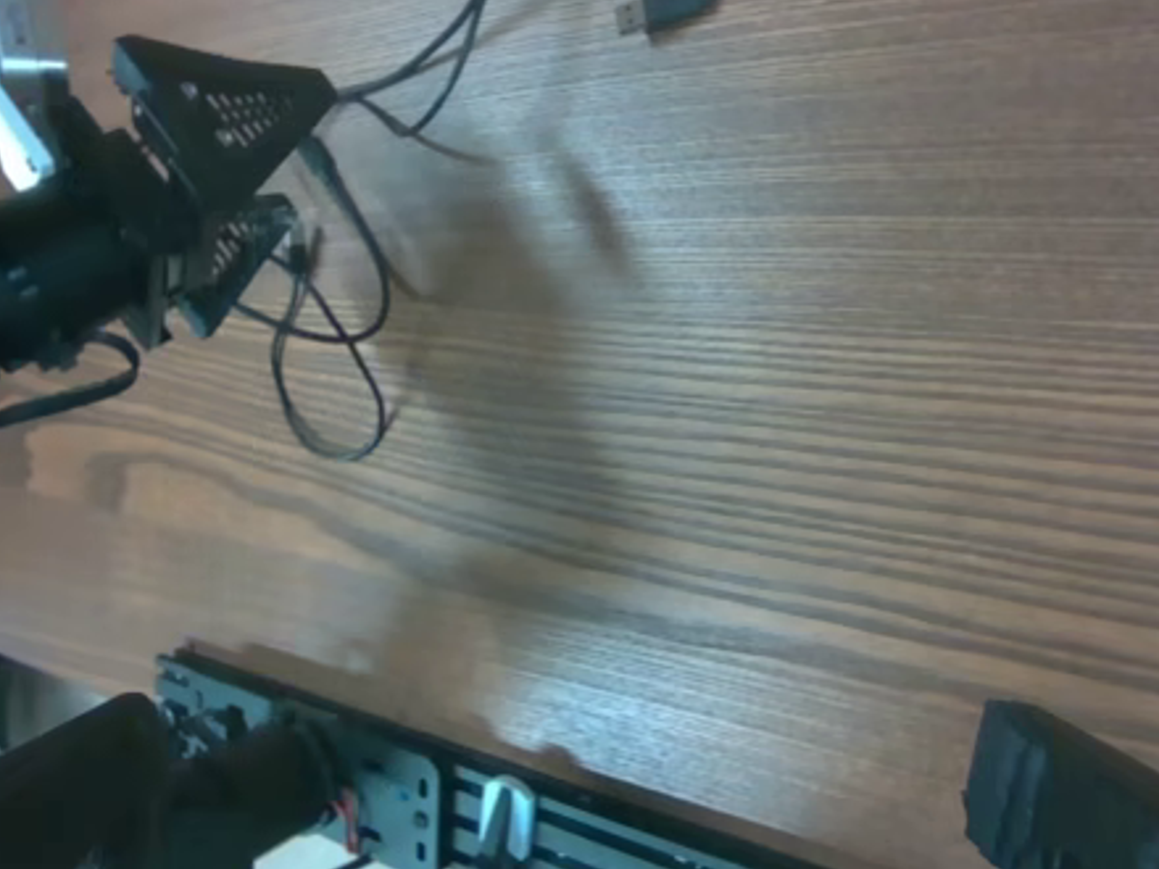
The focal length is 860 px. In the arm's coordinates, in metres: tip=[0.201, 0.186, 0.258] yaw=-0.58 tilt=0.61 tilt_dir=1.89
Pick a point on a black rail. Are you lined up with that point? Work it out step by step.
Black rail: at (546, 815)
Going straight down, the gripper lands at: (922, 483)
Offset right in the image ≈ -0.161 m
Offset up in the image ≈ -0.168 m
Image right, in the arm's axes = (cos(yaw), sin(yaw)) = (cos(-0.58), sin(-0.58)) = (0.836, -0.548)
Image up, in the arm's axes = (-sin(yaw), cos(yaw)) = (0.548, 0.836)
Move = offset right × image right + offset up × image up = -0.161 × (0.836, -0.548) + (-0.168) × (0.548, 0.836) = (-0.227, -0.052) m
Goal = tip + move = (0.201, 0.186) + (-0.227, -0.052) = (-0.026, 0.134) m
Distance to move = √((-0.227)² + (-0.052)²) = 0.233 m
Lined up (within 0.02 m)? 0.233 ≥ 0.02, so no
